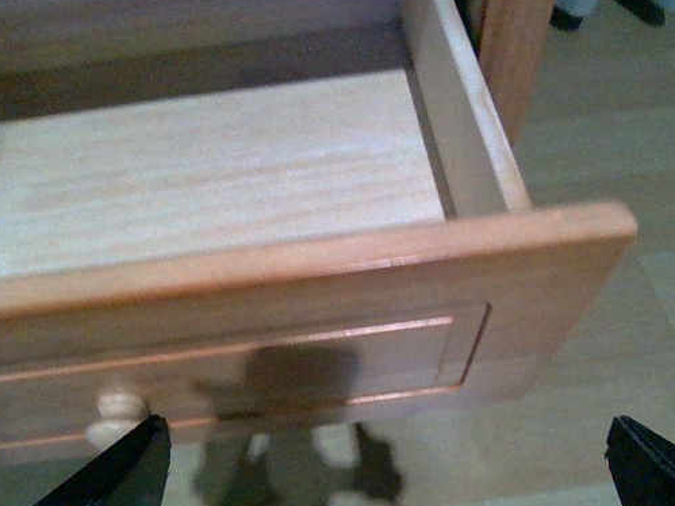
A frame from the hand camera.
Operator: How far forward, along the gripper's axis, is the open drawer located at (261, 278) from the tips of the jaws? Roughly is fine.
Robot: roughly 68 mm
Operator: The open drawer located at (261, 278) — left of the gripper or not? Write 1 for yes and 0 for no.
Robot: 1
